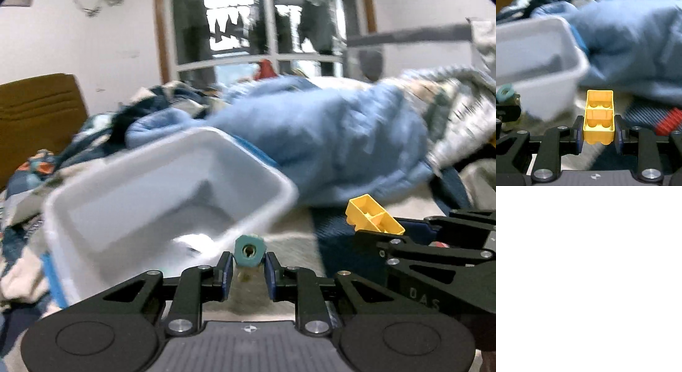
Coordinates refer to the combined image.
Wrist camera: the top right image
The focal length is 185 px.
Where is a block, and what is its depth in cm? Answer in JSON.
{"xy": [599, 117], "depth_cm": 13.1}
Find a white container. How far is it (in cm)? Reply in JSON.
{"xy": [507, 59], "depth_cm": 39.4}
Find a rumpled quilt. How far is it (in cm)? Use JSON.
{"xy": [662, 49], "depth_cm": 35.5}
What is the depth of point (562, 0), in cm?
69.7
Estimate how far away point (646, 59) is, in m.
0.350
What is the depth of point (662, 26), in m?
0.343
